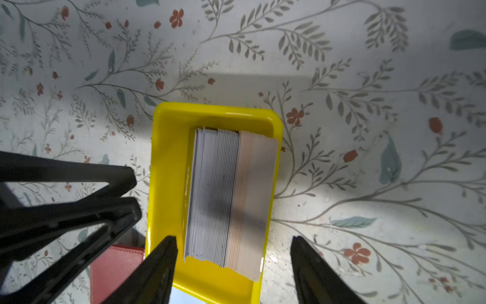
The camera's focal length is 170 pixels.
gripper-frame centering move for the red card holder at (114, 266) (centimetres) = 14 to the left, 10 down
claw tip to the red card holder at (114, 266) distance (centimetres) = 18
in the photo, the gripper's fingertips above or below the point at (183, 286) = above
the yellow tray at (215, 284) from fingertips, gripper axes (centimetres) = 2 to the left, 5 down, 1 forward
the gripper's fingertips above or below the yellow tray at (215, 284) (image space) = above
